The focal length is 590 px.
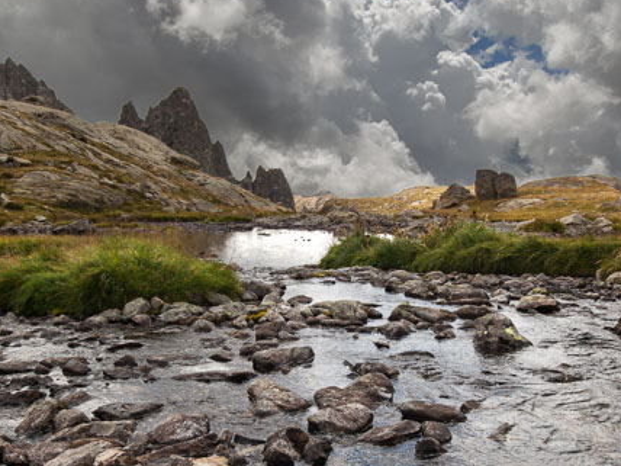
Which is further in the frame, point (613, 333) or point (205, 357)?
point (613, 333)

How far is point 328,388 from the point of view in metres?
9.20

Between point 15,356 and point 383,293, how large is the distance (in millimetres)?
14609

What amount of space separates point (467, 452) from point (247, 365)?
5.61m

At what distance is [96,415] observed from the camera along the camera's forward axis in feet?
26.5

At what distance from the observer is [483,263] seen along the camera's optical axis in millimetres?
30423

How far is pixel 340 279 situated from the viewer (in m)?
28.9

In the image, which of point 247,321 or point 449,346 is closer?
point 449,346

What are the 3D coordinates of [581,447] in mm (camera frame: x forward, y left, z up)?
(6931, -3325, -2671)

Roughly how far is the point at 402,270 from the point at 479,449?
970 inches

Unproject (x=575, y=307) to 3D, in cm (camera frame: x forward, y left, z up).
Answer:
(1922, -870, -258)

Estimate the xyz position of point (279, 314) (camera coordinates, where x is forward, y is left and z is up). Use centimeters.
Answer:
(1688, 88, -247)

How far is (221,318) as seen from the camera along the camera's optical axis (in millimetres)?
16490

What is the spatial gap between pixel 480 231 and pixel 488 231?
0.42 metres

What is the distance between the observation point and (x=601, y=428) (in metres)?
7.60

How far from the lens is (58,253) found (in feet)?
82.0

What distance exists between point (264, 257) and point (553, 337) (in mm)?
32378

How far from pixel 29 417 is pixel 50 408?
297 mm

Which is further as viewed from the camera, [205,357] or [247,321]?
[247,321]

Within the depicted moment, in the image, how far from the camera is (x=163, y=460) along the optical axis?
631 cm

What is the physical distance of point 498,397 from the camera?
29.8 feet
